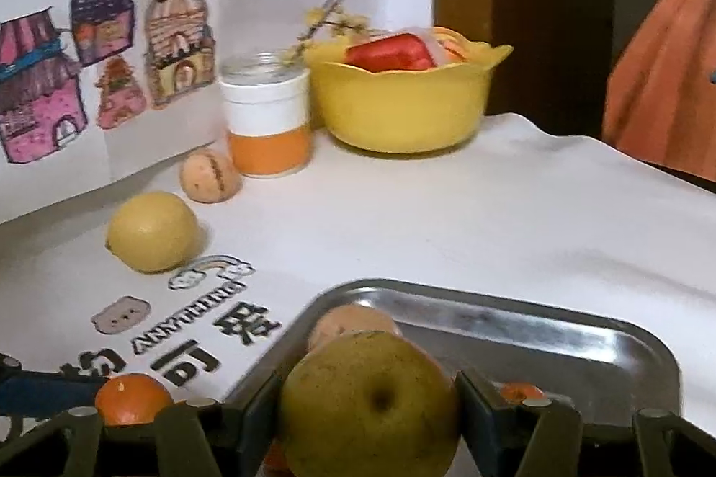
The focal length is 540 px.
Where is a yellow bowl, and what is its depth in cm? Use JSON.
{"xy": [407, 107], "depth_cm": 46.6}
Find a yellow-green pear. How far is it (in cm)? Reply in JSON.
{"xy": [371, 421], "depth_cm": 11.3}
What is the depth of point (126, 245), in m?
0.33
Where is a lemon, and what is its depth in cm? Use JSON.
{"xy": [153, 231], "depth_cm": 33.1}
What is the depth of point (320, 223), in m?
0.42
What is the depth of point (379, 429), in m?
0.11
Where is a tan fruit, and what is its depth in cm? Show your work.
Position in the image: (210, 176)
Opposite edges: (195, 151), (221, 202)
Size in pixels = √((221 − 195)² + (202 − 151)²) = 57 px
Physical size ≈ 4.9 cm
Depth = focal length × physical size ÷ size in pixels = 540 × 4.9 ÷ 57 = 46.4 cm
